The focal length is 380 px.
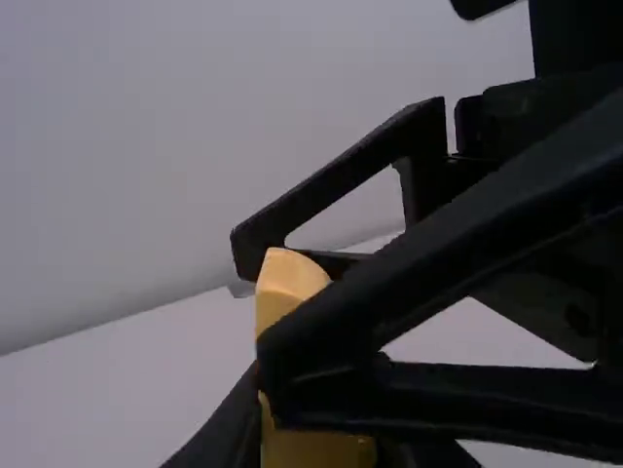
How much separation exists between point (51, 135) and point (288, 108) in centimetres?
23.7

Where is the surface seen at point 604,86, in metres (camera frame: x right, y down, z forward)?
(0.056, -0.030, 0.074)

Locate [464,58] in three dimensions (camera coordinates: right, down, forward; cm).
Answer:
(21.0, -25.8, 54.6)

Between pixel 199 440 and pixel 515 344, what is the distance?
0.452m

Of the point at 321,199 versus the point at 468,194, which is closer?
the point at 468,194

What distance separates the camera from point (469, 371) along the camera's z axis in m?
0.061

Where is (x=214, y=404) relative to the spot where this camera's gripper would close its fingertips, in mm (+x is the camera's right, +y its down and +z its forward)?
(-98, 119, 255)

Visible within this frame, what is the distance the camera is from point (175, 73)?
1.191 feet

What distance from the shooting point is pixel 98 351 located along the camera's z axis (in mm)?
394

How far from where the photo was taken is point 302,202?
0.111m

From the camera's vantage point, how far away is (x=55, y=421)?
1.079ft

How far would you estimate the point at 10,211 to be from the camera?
1.139 ft

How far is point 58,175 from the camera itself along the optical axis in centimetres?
35.4

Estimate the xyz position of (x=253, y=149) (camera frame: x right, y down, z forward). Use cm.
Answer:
(-7.8, -10.3, 44.5)

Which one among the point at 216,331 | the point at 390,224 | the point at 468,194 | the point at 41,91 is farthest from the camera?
the point at 390,224

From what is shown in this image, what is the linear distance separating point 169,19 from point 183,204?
18.5 cm

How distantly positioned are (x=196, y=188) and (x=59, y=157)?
131mm

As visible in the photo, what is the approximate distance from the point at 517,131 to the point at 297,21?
371 millimetres

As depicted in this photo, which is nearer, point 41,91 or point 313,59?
point 41,91

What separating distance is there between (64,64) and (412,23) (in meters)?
0.386

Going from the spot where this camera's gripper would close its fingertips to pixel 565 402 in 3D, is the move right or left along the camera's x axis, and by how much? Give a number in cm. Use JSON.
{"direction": "right", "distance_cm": 3.7}

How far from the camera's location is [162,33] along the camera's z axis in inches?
13.50

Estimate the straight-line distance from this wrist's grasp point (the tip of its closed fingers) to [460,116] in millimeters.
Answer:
100

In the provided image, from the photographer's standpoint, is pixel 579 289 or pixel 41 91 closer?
pixel 579 289

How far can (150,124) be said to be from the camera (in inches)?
14.71

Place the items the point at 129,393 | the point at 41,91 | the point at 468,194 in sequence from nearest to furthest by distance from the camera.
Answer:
the point at 468,194, the point at 41,91, the point at 129,393

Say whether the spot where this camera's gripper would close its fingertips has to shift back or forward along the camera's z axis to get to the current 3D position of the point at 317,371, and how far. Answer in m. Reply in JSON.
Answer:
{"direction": "back", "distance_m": 0.044}
